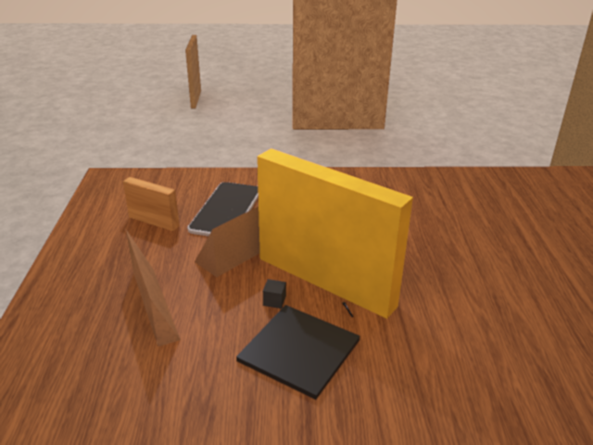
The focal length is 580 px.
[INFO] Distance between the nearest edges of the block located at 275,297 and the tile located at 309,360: 0.5 cm
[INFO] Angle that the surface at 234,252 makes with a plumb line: 0 deg
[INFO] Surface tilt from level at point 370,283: 90 deg
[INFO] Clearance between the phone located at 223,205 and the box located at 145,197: 1.7 cm
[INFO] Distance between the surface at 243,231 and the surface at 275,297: 11.2 cm
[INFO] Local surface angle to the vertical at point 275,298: 1 deg
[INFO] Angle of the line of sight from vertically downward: 57 deg
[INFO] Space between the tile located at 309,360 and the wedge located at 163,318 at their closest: 7.6 cm
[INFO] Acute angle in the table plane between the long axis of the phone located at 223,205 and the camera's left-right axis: 76 deg
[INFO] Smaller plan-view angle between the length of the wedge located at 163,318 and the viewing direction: 24 deg
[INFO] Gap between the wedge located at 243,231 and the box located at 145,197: 8.3 cm
